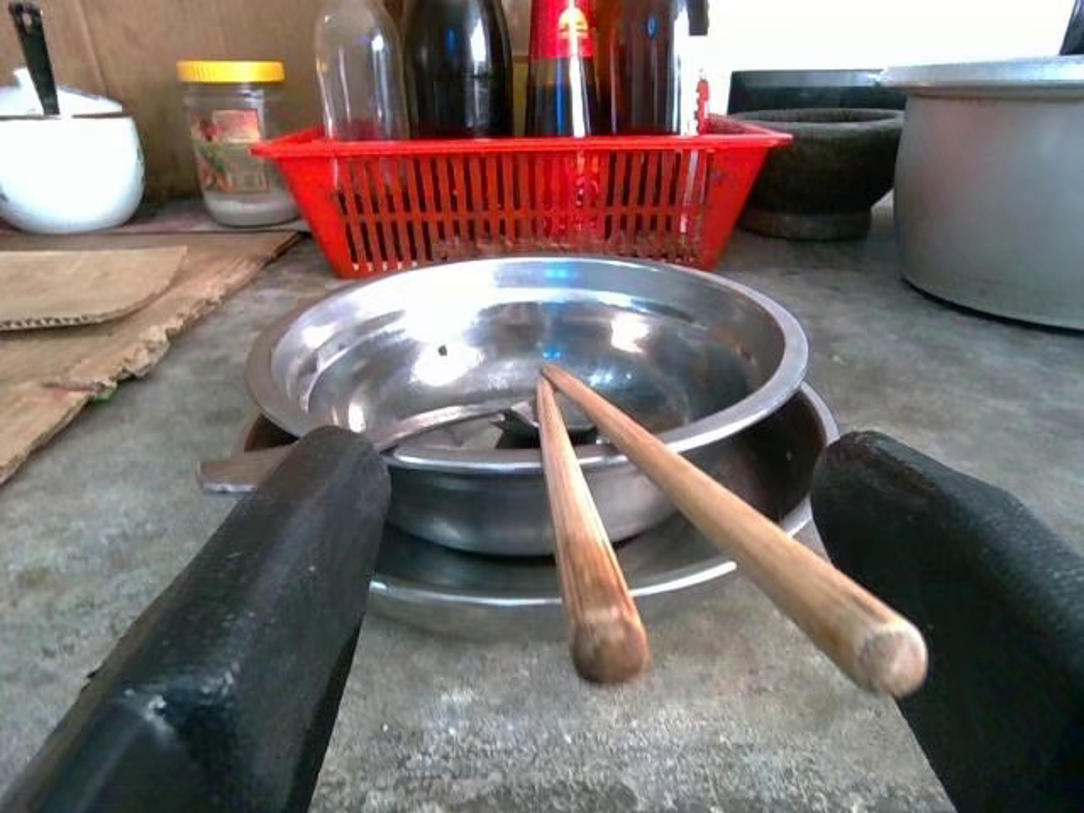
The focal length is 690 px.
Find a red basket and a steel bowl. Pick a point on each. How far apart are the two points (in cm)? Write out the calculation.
Red basket: at (385, 207), depth ≈ 40.4 cm
Steel bowl: at (686, 348), depth ≈ 23.7 cm
Difference across the image ≈ 17.1 cm
Depth difference = 40.4 - 23.7 = 16.7 cm
Distance = √(difference across the image² + depth difference²) = √(17.1² + 16.7²) = 23.9 cm
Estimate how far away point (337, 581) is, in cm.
7.6
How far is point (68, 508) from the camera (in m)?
0.212
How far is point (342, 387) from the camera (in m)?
0.222
